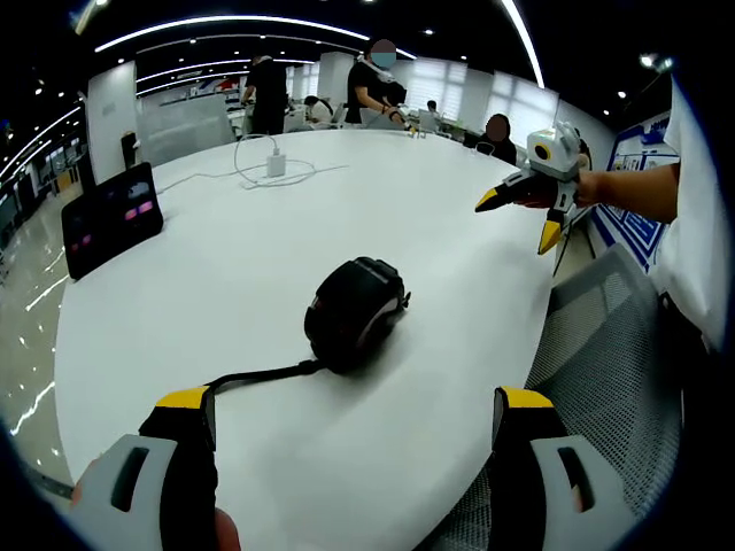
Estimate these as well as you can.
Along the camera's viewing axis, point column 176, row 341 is 19.0 cm out.
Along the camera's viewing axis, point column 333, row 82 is 436.0 cm out.
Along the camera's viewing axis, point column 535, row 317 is 27.5 cm out.
